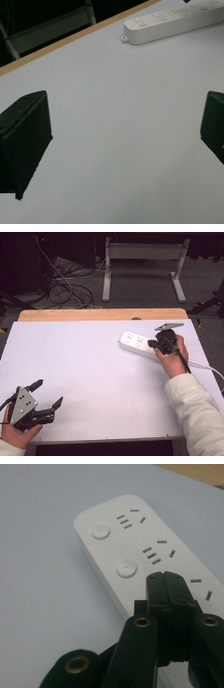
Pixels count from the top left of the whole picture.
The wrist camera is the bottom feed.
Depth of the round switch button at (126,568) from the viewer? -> 14.7 cm
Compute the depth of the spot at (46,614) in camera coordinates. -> 17.3 cm
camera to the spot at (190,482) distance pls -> 23.6 cm
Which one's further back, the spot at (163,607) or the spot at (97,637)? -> the spot at (97,637)
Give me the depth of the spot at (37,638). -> 16.4 cm
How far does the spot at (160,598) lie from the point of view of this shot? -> 7.5 cm
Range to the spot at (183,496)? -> 22.5 cm
